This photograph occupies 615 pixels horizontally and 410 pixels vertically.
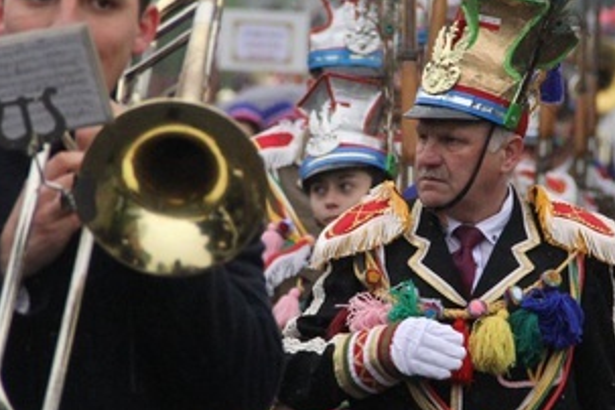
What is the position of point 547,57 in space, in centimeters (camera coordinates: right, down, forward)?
(54, -33, 480)

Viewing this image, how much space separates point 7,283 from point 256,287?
498 mm

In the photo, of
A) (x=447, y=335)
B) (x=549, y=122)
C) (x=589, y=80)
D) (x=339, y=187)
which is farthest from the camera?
(x=589, y=80)

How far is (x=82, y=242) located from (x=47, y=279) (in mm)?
109

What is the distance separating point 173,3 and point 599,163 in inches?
332

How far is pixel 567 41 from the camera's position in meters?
4.84

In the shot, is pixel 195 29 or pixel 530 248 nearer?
pixel 195 29

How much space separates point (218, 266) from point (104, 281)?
19cm

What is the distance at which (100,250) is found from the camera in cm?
319

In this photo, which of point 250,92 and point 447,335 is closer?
point 447,335

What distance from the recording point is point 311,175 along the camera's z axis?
6.06 meters

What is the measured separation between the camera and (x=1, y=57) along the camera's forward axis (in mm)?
2881

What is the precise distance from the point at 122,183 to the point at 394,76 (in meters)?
3.29

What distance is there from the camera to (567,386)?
4.58 m

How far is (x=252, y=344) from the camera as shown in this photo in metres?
3.22

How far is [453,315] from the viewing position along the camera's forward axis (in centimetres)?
455

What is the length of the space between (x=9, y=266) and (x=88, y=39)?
38 cm

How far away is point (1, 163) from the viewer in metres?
3.27

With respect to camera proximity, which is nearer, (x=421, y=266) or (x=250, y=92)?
(x=421, y=266)

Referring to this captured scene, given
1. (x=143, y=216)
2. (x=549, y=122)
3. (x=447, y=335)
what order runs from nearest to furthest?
(x=143, y=216) < (x=447, y=335) < (x=549, y=122)

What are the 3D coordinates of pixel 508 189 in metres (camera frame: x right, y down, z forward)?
(0.45, -0.03, 4.80)

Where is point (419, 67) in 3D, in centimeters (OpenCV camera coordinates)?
(31, -38, 598)

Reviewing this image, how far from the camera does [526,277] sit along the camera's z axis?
15.1ft
